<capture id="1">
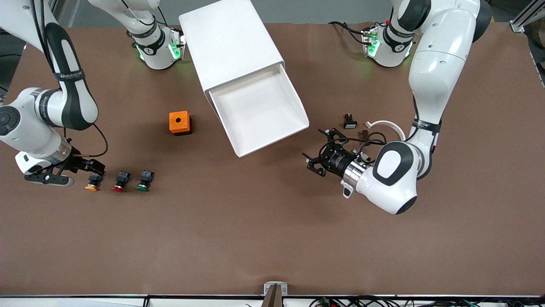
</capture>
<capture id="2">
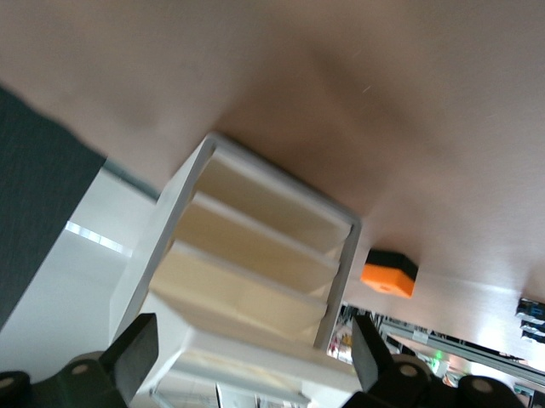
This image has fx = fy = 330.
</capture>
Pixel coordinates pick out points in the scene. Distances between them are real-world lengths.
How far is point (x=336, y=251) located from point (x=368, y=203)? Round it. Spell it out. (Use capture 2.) Ten centimetres
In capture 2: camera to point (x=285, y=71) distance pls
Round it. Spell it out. Twenty-nine centimetres
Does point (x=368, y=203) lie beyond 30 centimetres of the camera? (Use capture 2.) Yep
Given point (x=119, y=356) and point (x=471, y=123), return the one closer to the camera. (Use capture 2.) Point (x=119, y=356)
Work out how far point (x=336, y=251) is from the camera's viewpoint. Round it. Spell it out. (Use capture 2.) Fifty-three centimetres
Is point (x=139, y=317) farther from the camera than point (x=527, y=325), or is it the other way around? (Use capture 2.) Point (x=527, y=325)
